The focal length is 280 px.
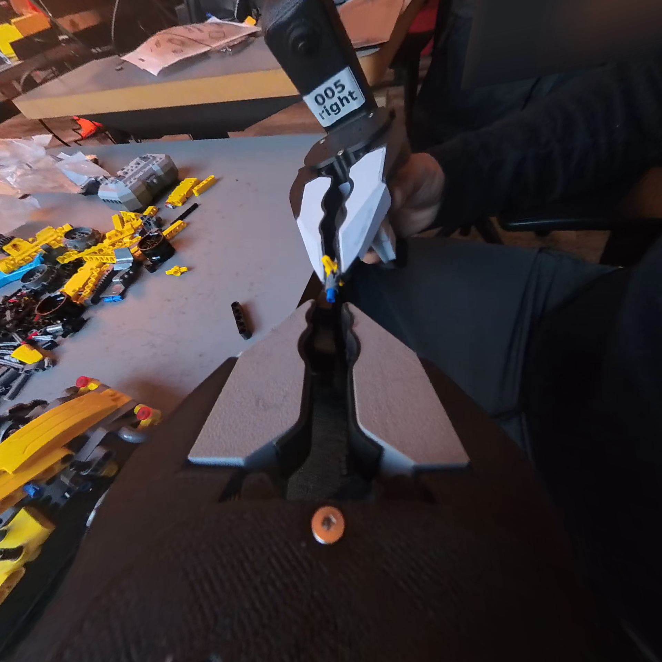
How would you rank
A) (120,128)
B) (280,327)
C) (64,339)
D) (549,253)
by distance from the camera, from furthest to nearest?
(120,128) → (549,253) → (64,339) → (280,327)

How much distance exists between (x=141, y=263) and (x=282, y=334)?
0.300m

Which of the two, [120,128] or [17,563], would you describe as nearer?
[17,563]

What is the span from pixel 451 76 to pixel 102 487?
912 millimetres

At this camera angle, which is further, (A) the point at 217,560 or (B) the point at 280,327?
(B) the point at 280,327

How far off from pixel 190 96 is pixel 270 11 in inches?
14.83

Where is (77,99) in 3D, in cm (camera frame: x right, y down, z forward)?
(-46.1, -42.2, 50.5)

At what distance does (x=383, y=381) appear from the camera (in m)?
0.085

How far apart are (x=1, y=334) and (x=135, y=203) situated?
20.8 cm

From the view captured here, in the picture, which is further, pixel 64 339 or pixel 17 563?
pixel 64 339

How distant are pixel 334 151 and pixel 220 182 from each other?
257 mm

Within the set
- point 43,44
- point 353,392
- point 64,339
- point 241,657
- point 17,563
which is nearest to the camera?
point 241,657

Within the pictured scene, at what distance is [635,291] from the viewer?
0.581 feet

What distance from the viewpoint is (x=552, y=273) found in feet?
1.020

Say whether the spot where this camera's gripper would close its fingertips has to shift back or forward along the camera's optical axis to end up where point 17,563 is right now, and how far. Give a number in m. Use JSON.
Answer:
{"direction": "back", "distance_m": 0.022}

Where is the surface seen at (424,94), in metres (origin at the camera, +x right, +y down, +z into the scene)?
(0.240, -0.607, 0.713)

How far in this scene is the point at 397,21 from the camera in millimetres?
390

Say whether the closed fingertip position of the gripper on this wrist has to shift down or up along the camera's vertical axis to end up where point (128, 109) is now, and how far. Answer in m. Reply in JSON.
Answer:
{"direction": "up", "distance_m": 0.376}

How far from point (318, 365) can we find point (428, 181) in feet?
0.649

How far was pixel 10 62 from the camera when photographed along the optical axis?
1.260 meters

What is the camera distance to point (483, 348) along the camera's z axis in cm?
28.0

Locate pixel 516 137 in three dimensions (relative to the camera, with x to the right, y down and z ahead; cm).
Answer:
(16.9, -17.6, 25.3)

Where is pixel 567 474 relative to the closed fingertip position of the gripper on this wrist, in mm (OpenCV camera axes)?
(159, 111, 34)

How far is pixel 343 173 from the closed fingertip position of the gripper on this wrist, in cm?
12.2

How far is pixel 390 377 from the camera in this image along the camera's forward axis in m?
0.087

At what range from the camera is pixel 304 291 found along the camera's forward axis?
0.252 m

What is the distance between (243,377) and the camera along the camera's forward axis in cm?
8.7
